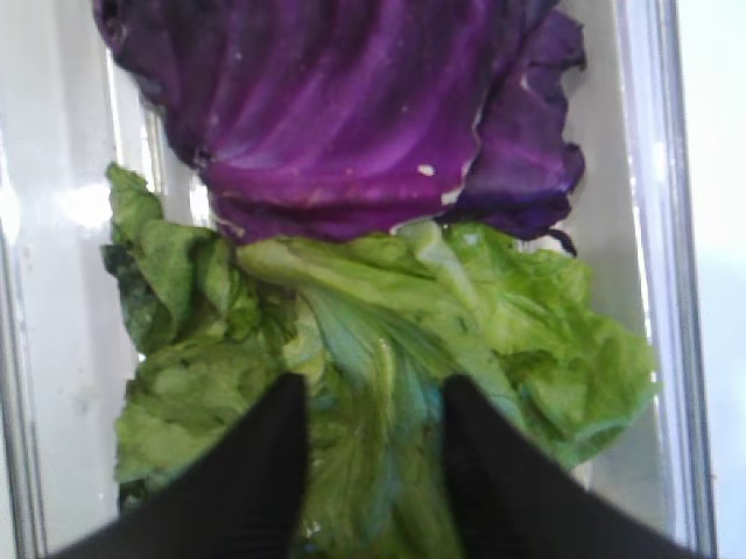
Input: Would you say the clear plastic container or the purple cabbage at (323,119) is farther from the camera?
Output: The clear plastic container.
